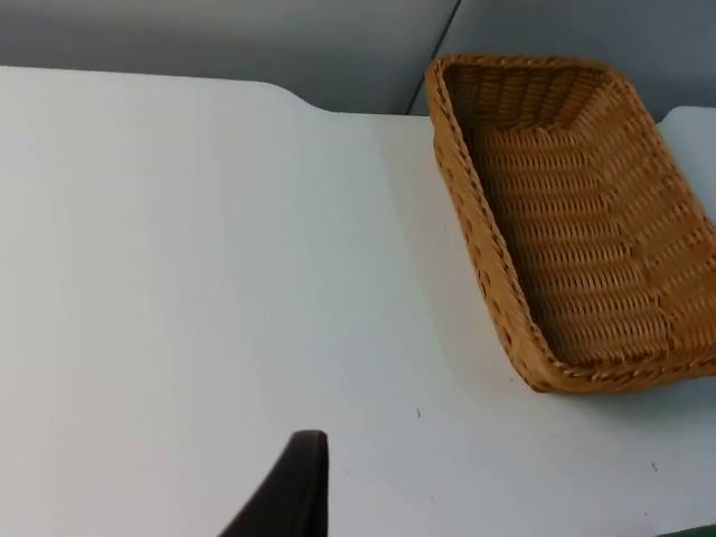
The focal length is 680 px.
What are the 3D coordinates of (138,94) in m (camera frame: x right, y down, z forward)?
(-0.179, -0.149, 0.553)

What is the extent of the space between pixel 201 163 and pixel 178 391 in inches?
7.43

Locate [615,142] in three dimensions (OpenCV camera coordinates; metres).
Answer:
(0.225, -0.123, 0.613)

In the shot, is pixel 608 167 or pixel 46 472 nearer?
pixel 46 472

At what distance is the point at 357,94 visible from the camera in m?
0.683

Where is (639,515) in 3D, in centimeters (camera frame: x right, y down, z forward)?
(18.7, 15.8, 46.7)

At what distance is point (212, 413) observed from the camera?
1.406ft

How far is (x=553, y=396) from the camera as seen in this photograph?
1.636 feet

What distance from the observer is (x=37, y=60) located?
0.601 metres

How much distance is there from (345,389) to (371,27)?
339mm

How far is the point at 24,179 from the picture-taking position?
48.5 centimetres

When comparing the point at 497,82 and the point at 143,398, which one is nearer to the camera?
the point at 143,398

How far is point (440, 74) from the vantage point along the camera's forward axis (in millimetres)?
554

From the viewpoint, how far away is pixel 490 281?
1.624 ft

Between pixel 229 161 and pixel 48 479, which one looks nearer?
pixel 48 479

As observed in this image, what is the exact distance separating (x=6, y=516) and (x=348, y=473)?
19.2 cm

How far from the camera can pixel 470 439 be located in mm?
464

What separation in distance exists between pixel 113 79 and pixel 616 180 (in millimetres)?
433

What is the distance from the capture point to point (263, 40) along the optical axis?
0.615 meters

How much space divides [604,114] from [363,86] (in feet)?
0.747

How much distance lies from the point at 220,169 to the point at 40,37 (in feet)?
0.677
